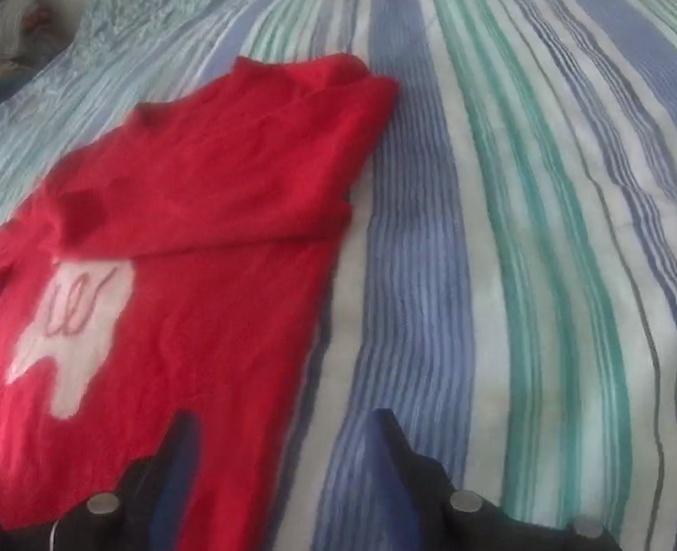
> So how far away from us is pixel (x=257, y=441) in this picture?
A: 110 mm B: 159 mm
B: 159 mm
> Estimate the true distance between pixel (x=330, y=363) and pixel (x=378, y=202).
A: 16 mm B: 29 mm C: 98 mm D: 53 mm
C: 98 mm
> Is distance camera to pixel (x=378, y=202) smaller than 100 mm?
A: Yes B: No
B: No
> I'm checking: pixel (x=255, y=384) further than 270 mm from the camera?
A: No B: Yes
A: No
